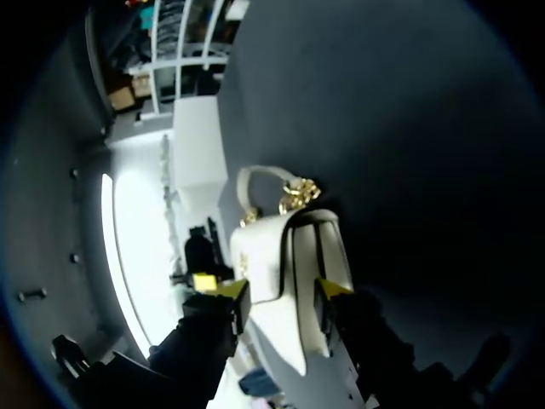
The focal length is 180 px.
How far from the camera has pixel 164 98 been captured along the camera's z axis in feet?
8.072

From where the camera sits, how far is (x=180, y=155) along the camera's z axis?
417mm

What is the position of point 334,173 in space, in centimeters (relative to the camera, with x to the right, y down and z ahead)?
(4.0, -2.9, 12.9)

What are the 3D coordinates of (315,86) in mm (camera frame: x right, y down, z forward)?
(28, -104, 122)

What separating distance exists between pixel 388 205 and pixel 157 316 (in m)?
2.854

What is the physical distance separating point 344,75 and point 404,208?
3.81 inches

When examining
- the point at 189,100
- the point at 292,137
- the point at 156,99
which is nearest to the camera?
the point at 292,137

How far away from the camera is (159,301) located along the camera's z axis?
6.005 ft

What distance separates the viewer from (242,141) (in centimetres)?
31.0

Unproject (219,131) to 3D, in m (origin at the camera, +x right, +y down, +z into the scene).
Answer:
(-0.183, -0.236, 0.475)

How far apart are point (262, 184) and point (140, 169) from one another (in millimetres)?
3163

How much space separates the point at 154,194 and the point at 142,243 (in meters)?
0.782

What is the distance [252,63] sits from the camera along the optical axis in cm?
22.0

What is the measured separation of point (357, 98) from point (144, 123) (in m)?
3.785

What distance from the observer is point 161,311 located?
180.6cm

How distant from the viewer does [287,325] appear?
0.118 metres

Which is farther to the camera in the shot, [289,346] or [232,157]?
[232,157]

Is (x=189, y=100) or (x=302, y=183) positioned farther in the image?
(x=189, y=100)

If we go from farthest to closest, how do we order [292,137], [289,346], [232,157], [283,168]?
[232,157] > [283,168] > [292,137] > [289,346]

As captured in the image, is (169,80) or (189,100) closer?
(189,100)

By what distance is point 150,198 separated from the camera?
7.409ft

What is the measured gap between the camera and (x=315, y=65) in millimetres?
114

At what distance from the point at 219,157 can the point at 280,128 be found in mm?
334
